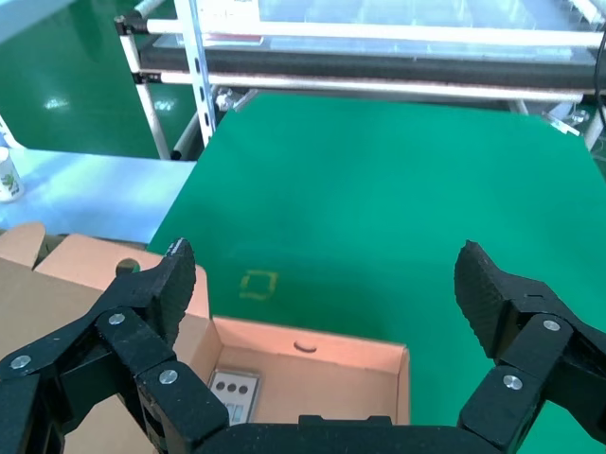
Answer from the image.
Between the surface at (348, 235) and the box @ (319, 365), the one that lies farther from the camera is the surface at (348, 235).
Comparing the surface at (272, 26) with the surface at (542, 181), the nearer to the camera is the surface at (542, 181).
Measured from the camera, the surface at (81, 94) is 227.7 centimeters away.
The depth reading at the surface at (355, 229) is 50.4 centimeters.
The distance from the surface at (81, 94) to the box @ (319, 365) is 242.3 centimeters.
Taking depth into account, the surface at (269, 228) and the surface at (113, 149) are 169.5 centimeters apart.
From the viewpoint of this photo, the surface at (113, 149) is 192.9 centimeters away.
